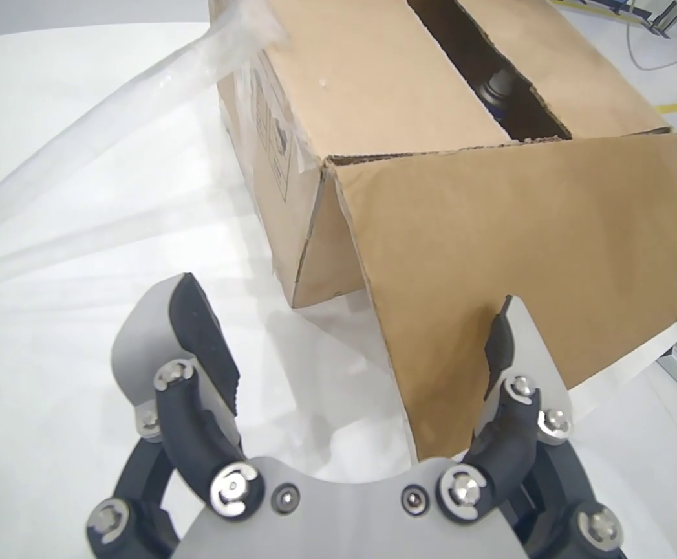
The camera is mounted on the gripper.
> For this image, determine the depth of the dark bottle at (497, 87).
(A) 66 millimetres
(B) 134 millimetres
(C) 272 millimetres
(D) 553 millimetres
C
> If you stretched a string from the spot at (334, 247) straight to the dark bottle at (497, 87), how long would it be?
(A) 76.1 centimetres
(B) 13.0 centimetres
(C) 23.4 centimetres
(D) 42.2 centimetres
C
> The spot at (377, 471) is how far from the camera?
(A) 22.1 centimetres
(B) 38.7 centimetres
A
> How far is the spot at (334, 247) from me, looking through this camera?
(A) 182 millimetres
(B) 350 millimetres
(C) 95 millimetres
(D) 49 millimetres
A
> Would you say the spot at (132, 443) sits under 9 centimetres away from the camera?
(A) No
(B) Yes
A
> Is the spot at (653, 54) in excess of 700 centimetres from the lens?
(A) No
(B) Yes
A
